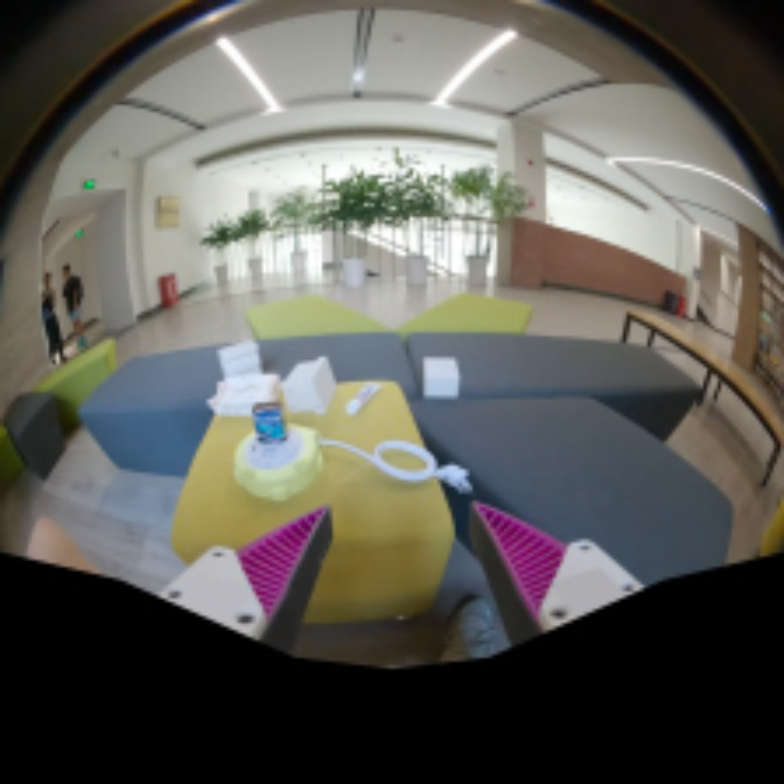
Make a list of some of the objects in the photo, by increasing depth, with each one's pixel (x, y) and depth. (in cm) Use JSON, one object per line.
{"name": "white power cable", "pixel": [449, 474], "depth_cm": 45.7}
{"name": "dark gray ottoman", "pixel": [568, 470], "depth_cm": 48.3}
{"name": "white box", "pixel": [309, 386], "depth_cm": 55.6}
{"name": "white box", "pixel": [439, 372], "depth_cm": 71.5}
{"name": "dark gray ottoman", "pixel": [152, 414], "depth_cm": 71.8}
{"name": "dark gray ottoman", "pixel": [638, 383], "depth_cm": 76.9}
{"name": "green ottoman", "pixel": [295, 316], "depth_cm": 137.9}
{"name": "green ottoman", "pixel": [463, 313], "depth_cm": 141.8}
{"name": "potted plant", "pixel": [358, 201], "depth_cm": 329.6}
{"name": "potted plant", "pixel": [418, 197], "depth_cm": 337.6}
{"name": "potted plant", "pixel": [484, 201], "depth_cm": 358.4}
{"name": "red fire extinguisher box", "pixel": [166, 285], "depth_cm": 397.6}
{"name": "potted plant", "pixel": [222, 232], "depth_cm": 483.8}
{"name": "potted plant", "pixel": [250, 225], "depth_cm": 487.5}
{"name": "potted plant", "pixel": [295, 211], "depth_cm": 490.2}

